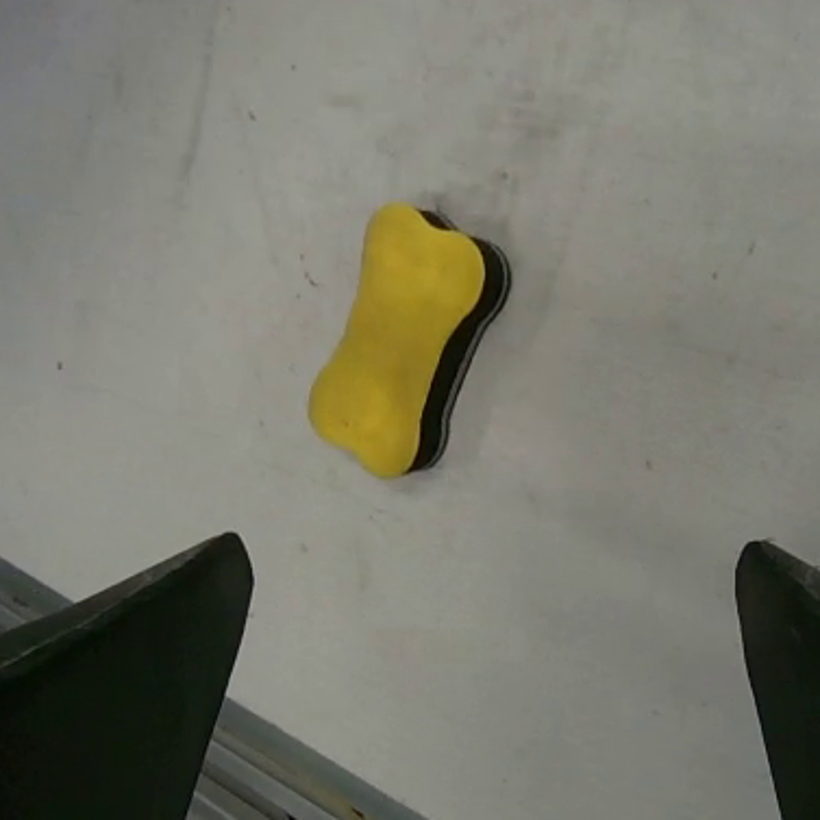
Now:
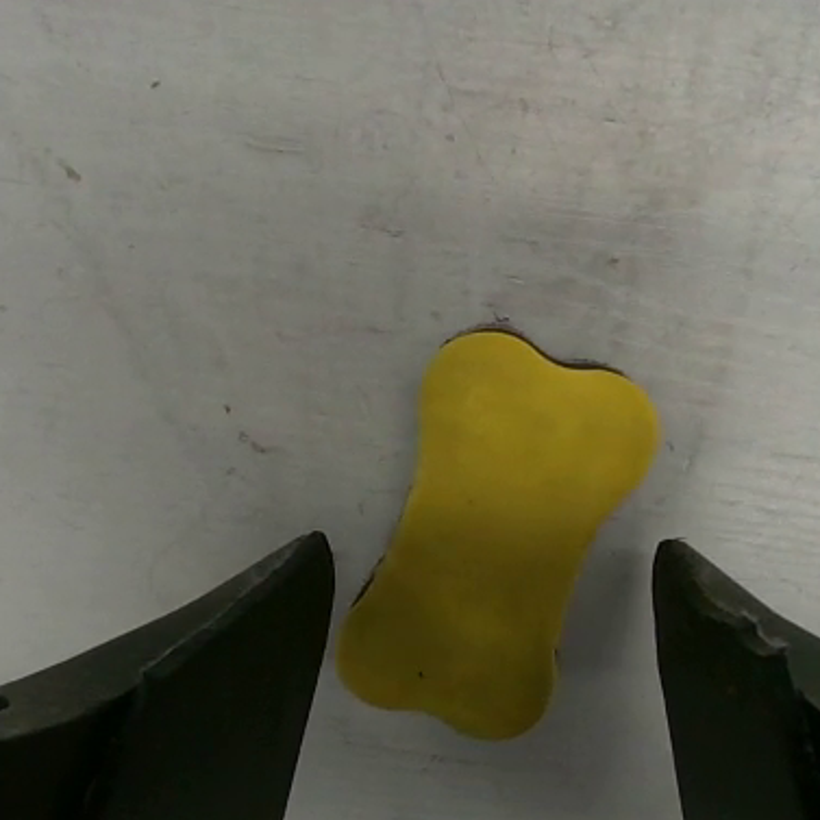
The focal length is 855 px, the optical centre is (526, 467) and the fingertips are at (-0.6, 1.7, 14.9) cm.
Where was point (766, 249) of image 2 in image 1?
[595, 170]
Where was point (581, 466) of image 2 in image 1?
[441, 292]
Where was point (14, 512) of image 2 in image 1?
[200, 309]
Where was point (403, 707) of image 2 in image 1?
[338, 445]
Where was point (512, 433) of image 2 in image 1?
[405, 266]
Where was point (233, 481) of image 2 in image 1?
[298, 302]
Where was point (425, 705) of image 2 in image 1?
[348, 446]
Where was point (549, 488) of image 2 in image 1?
[423, 305]
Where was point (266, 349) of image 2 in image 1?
[323, 221]
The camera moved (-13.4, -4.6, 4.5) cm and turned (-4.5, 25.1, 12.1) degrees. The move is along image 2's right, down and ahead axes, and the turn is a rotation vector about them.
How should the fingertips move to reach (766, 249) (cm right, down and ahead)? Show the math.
Same point in image 1: (595, 170)
Lens distortion: small
Corrected for the turn = (595, 170) rotated by (4.5, -25.1, -12.1) degrees = (123, 97)
Disparity in x = 123 − 766 = -643 px
Pixels from centre = 123 − 526 = -403 px
Depth = (focal length × move right − pixels from centre × move ahead) ÷ disparity = (855 × (-13.4) − (-403) × 4.5) ÷ (-643) = (-11457 − (-1813.5)) ÷ (-643) = -9643.5 ÷ (-643) = 15.0 cm
Right of the camera = (x − centre x) × depth ÷ focal length = (766 − 526) × 15.0 ÷ 855 = 4.2 cm
Down from the camera = (y − centre y) × depth ÷ focal length = (249 − 467) × 15.0 ÷ 855 = -3.8 cm
From the fingertips = (right, down, depth) − fingertips = (4.2, -3.8, 15.0) − (-0.6, 1.7, 14.9) = (4.8, -5.5, 0.1) cm
Between the fingers? no
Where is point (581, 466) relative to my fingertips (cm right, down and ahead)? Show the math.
Same point in image 1: (441, 292)
Lens distortion: small
Corrected for the turn = (441, 292) rotated by (4.5, -25.1, -12.1) degrees = (-40, 255)
Disparity in x = -40 − 581 = -621 px
Pixels from centre = -40 − 526 = -566 px
Depth = (focal length × move right − pixels from centre × move ahead) ÷ disparity = (855 × (-13.4) − (-566) × 4.5) ÷ (-621) = (-11457 − (-2547)) ÷ (-621) = -8910 ÷ (-621) = 14.3 cm
Right of the camera = (x − centre x) × depth ÷ focal length = (581 − 526) × 14.3 ÷ 855 = 0.9 cm
Down from the camera = (y − centre y) × depth ÷ focal length = (466 − 467) × 14.3 ÷ 855 = 0.0 cm
From the fingertips = (right, down, depth) − fingertips = (0.9, 0.0, 14.3) − (-0.6, 1.7, 14.9) = (1.5, -1.7, -0.6) cm
Between the fingers? maybe
